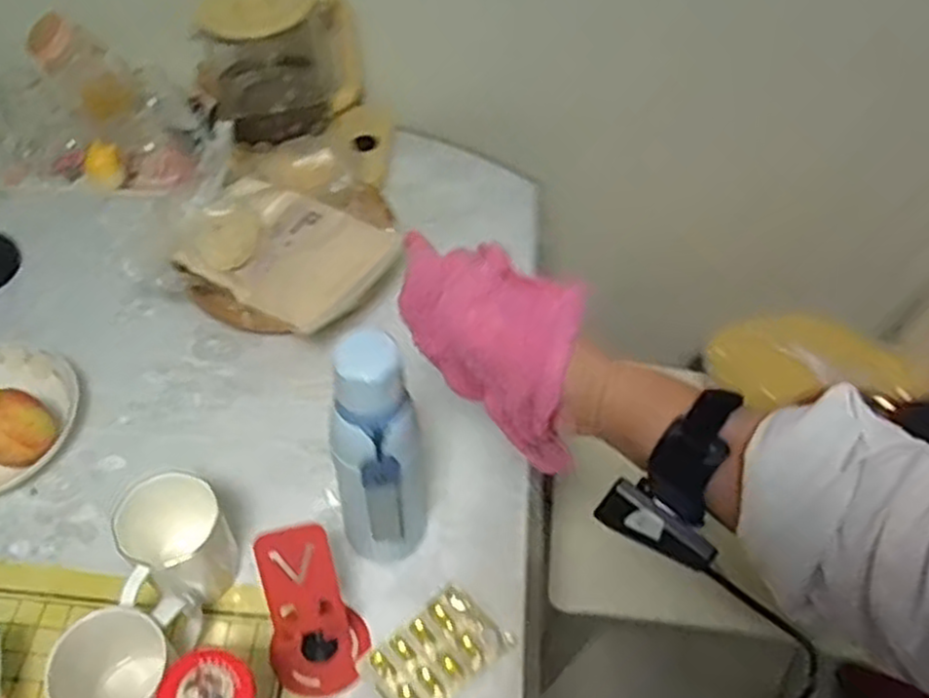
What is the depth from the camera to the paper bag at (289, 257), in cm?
85.9
